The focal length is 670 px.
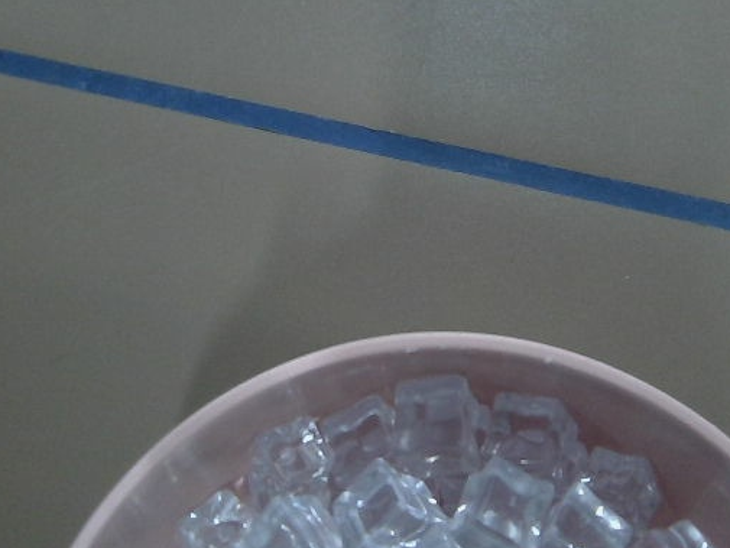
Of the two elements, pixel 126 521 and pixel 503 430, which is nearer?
pixel 126 521

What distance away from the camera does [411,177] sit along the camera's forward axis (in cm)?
25.9

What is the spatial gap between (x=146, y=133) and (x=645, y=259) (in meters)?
0.20

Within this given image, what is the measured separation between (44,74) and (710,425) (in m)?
0.27

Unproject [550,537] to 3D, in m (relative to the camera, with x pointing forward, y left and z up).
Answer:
(0.191, -0.053, -0.075)

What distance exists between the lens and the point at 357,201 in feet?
0.85

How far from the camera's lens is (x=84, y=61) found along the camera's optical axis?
27.5 centimetres

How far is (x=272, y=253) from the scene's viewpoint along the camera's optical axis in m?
0.26

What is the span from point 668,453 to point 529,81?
0.488 feet

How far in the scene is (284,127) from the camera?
0.27m

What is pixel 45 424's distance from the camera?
26.5 centimetres

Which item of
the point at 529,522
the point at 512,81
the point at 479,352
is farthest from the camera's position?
the point at 512,81

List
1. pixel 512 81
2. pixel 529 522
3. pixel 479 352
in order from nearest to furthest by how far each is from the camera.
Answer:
pixel 479 352 < pixel 529 522 < pixel 512 81

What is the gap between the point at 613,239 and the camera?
0.823ft

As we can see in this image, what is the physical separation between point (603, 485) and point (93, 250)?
0.670 feet

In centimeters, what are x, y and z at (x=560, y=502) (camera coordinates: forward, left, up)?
(19.3, -5.7, -6.6)

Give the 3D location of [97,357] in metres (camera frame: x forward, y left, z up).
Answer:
(0.265, 0.103, -0.032)

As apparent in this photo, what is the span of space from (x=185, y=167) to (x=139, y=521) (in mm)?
140

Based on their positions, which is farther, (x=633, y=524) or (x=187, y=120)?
(x=187, y=120)

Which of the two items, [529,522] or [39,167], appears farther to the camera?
[39,167]

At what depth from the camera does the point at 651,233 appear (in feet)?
0.82

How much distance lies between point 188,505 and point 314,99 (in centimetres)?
15.4

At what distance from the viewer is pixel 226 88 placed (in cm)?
26.9
